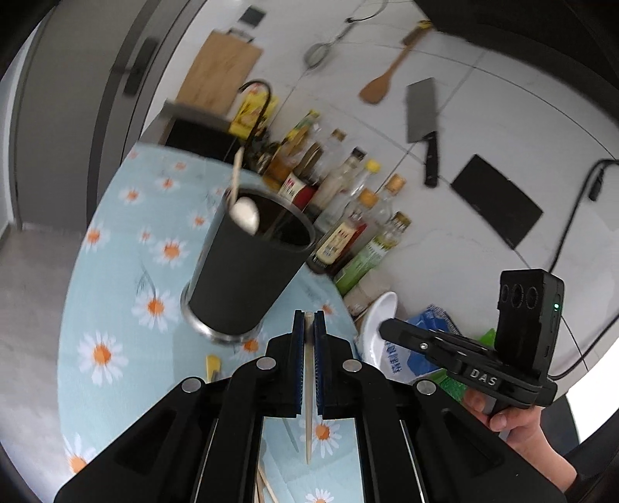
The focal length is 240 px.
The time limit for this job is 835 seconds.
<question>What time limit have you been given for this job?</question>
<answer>The time limit for this job is 835 seconds.</answer>
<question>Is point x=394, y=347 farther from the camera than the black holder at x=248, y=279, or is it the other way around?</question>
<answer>Point x=394, y=347.</answer>
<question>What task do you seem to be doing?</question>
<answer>Putting sticks or utensils into a container</answer>
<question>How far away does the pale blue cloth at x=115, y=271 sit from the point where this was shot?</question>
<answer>23.9 cm.</answer>
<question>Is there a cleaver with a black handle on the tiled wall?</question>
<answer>Yes, a cleaver with a black handle is on the wall.</answer>
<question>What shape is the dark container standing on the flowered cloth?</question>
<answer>Roughly cylindrical</answer>
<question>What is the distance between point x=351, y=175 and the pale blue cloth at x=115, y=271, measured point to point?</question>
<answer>51.0 cm.</answer>
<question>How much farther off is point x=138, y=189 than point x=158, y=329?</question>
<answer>13.4 cm.</answer>
